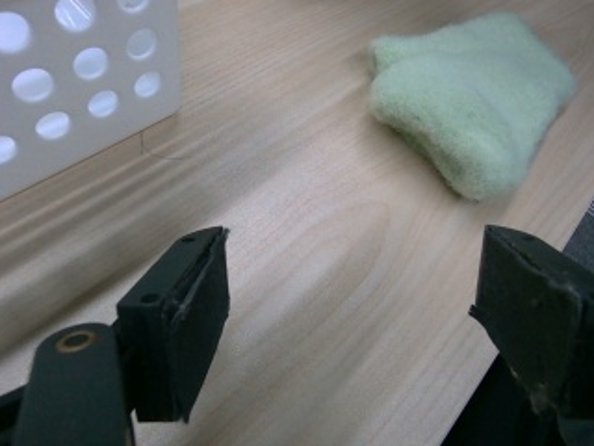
* **larger camera distance point (433, 424) or point (366, 171):** point (366, 171)
* **point (158, 426) vs point (433, 307) closest:** point (158, 426)
* **farthest of point (21, 370) and point (221, 19):** point (221, 19)
* **camera range to point (340, 339):** 12 cm
